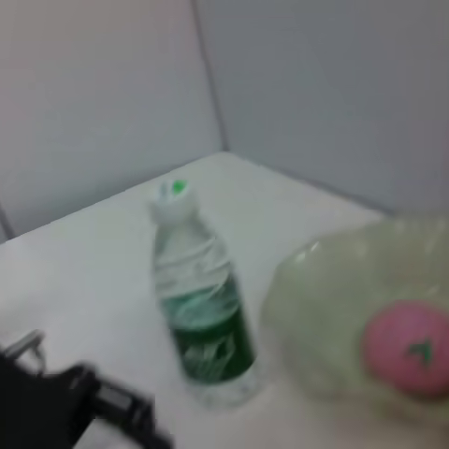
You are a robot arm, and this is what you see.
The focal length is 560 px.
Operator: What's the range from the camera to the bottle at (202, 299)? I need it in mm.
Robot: Roughly 381 millimeters from the viewpoint.
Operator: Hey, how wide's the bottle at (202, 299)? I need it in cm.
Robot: The bottle at (202, 299): about 5.7 centimeters.
